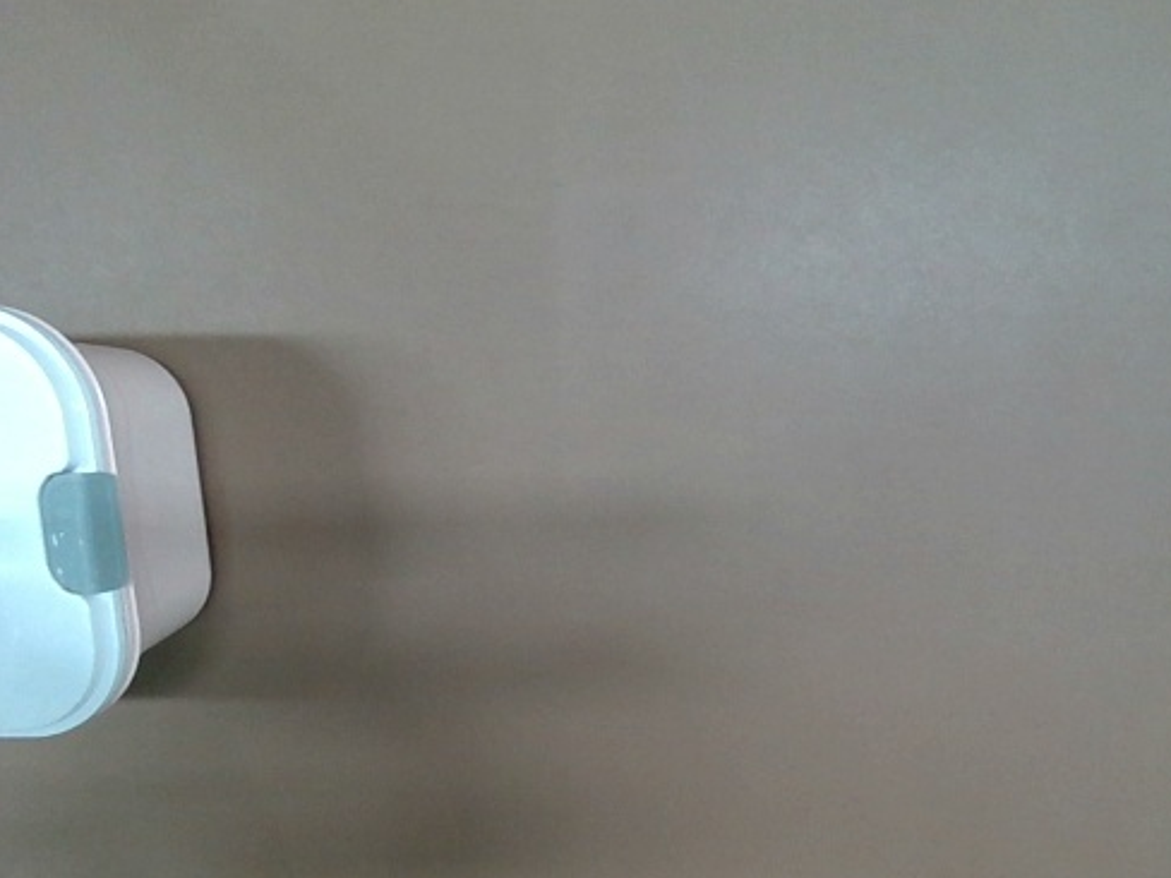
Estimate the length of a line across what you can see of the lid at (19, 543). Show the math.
Real size ≈ 23.4 cm
Opposite edges: (19, 315), (19, 735)
Size in pixels = 735 − 315 = 420 px
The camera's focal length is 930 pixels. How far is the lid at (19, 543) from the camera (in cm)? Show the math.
Distance = focal length × real size / size in pixels = 930 × 23.4 / 420 = 51.8 cm
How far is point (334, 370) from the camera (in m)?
0.625
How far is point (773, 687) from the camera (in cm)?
65.7
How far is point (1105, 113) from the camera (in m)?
0.562
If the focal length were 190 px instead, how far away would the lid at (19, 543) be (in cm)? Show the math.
Distance = focal length × real size / size in pixels = 190 × 23.4 / 420 = 10.6 cm
